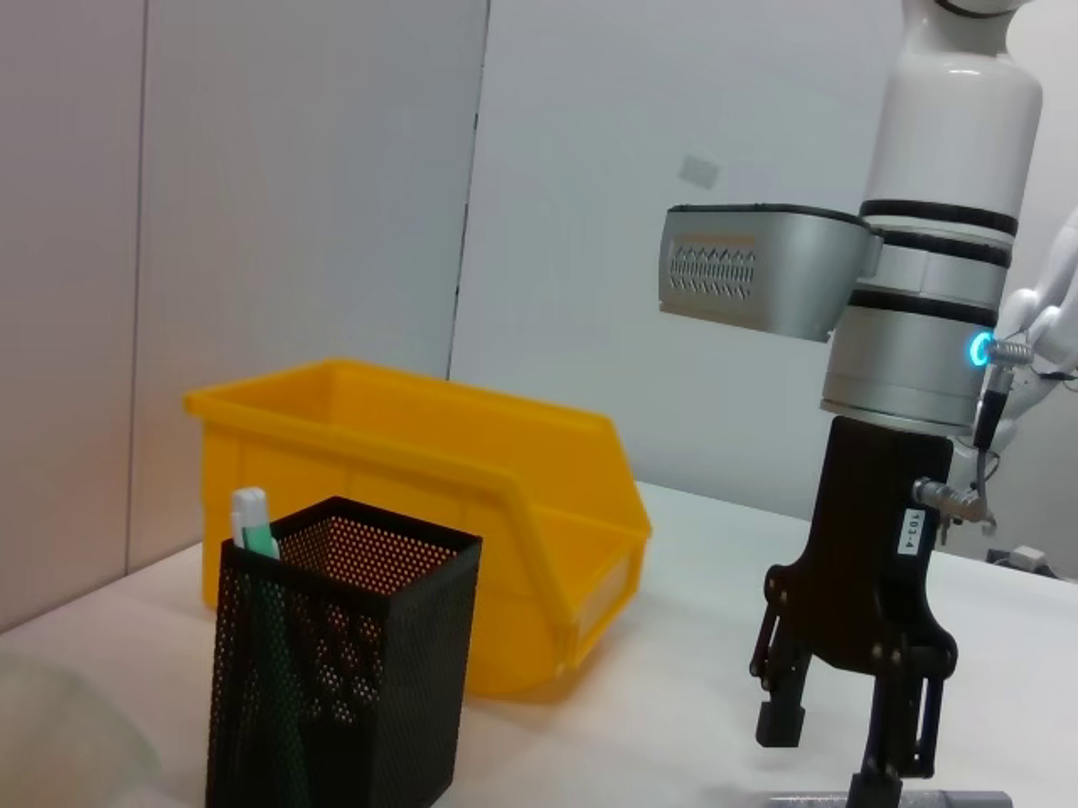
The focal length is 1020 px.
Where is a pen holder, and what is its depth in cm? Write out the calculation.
Position in the image: (339, 675)
Endpoints: (214, 647), (465, 669)
Apparent size = √((465 − 214)² + (669 − 647)²) = 252 px
Actual size ≈ 9.7 cm
Distance = focal length × actual size ÷ apparent size = 1020 × 9.7 ÷ 252 = 39.3 cm
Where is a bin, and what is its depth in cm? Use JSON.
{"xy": [423, 489], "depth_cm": 47.4}
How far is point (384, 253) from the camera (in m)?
0.790
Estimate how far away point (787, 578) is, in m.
0.421
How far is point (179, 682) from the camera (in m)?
0.481
